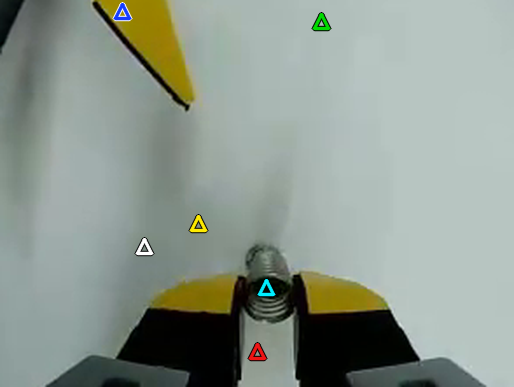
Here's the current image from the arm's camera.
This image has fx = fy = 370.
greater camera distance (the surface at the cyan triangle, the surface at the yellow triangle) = surface at the yellow triangle
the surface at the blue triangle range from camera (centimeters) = 9
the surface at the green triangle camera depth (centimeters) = 19
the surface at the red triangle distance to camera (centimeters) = 18
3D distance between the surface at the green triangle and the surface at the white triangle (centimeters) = 15
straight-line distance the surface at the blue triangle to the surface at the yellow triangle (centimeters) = 11
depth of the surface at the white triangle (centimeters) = 18
